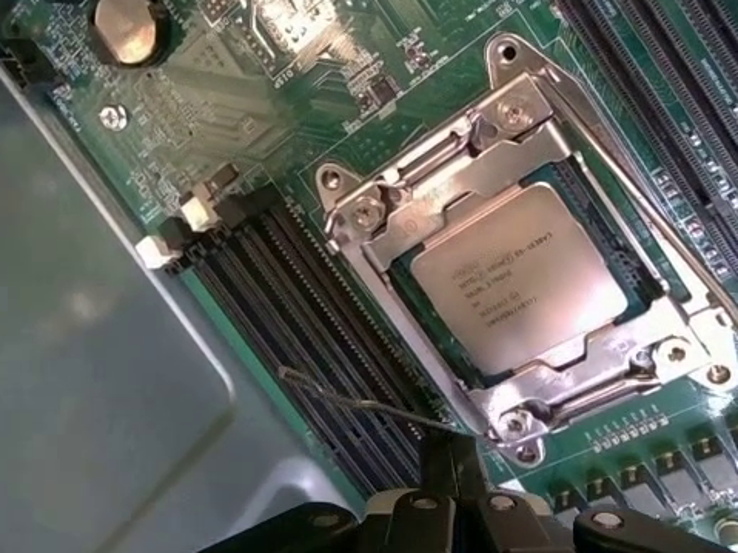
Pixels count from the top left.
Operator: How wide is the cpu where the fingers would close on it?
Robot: Around 4.3 cm.
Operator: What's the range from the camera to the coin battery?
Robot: Around 16.5 cm.
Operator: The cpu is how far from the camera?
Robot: Around 15.0 cm.
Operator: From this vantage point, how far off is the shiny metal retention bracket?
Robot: Around 15.4 cm.
